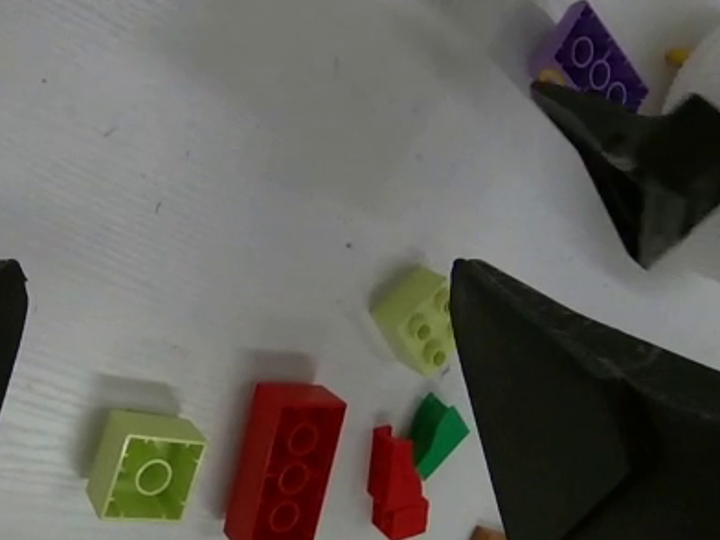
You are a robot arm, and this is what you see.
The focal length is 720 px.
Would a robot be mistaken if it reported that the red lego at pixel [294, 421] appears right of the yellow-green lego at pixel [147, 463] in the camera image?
no
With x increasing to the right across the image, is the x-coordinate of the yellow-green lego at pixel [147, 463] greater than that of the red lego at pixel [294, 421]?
no
